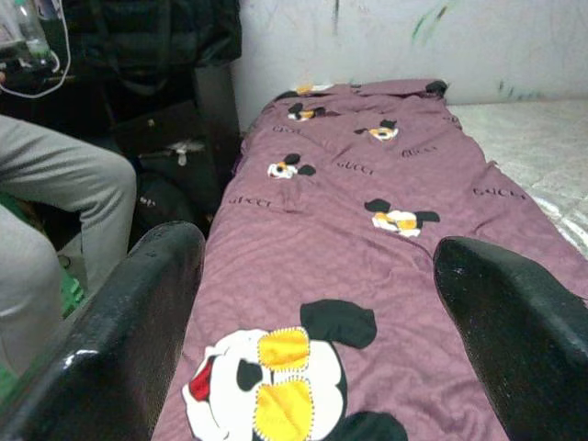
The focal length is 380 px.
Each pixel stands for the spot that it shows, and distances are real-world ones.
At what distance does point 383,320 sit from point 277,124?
84.6 centimetres

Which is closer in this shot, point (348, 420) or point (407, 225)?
point (348, 420)

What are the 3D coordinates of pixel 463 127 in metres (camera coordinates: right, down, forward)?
(0.530, -0.286, 1.175)

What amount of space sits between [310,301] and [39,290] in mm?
501

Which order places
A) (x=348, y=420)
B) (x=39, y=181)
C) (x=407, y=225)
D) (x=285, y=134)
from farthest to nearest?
(x=285, y=134) > (x=39, y=181) > (x=407, y=225) > (x=348, y=420)

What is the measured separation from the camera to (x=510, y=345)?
7.0cm

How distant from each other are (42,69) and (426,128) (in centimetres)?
111.8

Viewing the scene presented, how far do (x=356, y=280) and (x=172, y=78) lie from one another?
0.843m

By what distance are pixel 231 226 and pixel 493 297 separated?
700mm

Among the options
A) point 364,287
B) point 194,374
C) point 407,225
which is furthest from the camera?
point 407,225

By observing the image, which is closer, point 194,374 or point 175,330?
point 175,330

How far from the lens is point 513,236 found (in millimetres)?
630

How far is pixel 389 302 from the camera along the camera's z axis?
1.745 feet

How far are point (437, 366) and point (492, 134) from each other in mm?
891

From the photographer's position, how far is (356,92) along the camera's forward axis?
132.7 cm

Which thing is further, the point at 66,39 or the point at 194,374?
the point at 66,39

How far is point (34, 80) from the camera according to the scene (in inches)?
41.33

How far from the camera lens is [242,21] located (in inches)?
51.74

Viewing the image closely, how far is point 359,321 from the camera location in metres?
0.507

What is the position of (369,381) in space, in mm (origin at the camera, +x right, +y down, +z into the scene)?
(86, 186, 427)

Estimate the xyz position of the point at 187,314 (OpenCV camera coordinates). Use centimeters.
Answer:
(-2.6, 2.4, 9.2)

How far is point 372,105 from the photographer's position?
126.0 centimetres

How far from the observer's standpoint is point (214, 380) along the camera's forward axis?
0.450 m
